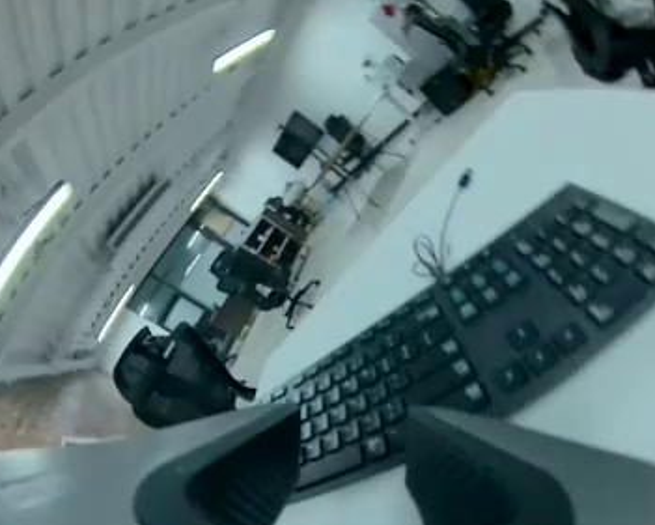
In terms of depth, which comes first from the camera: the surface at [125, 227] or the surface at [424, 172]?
The surface at [424, 172]
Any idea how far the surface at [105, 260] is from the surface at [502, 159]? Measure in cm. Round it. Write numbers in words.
Four hundred ninety-five centimetres
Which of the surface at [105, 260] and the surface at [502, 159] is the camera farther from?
The surface at [105, 260]
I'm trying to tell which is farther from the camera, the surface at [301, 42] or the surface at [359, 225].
The surface at [301, 42]
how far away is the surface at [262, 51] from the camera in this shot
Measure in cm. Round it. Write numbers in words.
Four hundred sixteen centimetres
